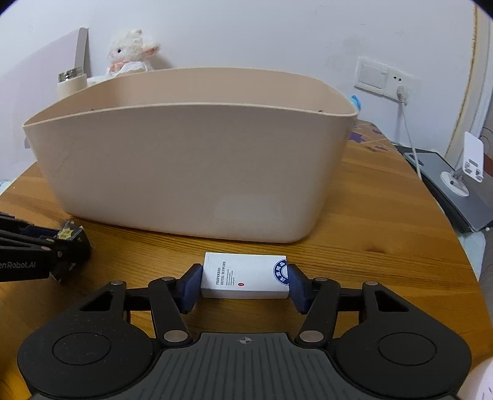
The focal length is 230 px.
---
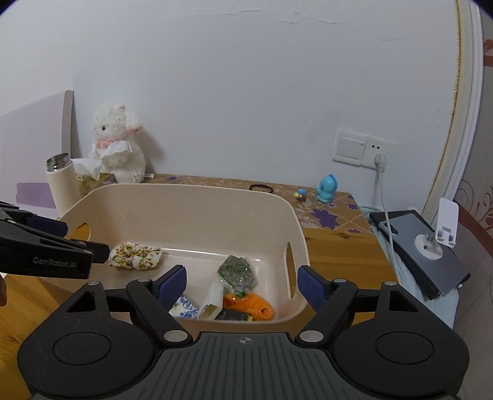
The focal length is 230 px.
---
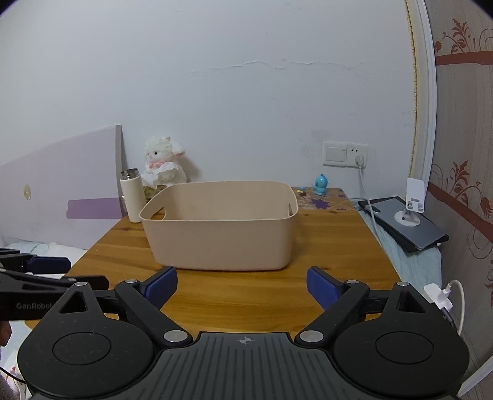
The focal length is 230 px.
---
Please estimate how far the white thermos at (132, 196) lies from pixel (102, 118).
approx. 49.7 centimetres
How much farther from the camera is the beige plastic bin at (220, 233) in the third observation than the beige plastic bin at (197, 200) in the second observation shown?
5.2 centimetres
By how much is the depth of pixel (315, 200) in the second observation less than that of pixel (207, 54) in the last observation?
9.7 centimetres
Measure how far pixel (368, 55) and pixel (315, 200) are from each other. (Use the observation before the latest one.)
approx. 41.4 centimetres
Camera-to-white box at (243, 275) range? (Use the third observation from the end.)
approx. 14.0 centimetres
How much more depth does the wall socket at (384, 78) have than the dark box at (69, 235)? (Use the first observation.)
approx. 28.9 centimetres
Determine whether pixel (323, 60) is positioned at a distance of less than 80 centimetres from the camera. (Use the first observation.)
yes
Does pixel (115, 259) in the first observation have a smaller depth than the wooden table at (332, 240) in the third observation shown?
yes
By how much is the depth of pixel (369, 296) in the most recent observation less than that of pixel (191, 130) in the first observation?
3.2 centimetres
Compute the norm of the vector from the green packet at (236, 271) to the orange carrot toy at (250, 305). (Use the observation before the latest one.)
approx. 5.9 centimetres
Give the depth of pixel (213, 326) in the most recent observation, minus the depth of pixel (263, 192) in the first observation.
17.0 centimetres
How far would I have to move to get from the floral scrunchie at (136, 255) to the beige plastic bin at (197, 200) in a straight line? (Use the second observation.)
approx. 12.9 centimetres
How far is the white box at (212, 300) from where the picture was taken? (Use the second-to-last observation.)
approx. 24.9 centimetres
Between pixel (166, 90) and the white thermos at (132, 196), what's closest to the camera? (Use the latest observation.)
the white thermos at (132, 196)
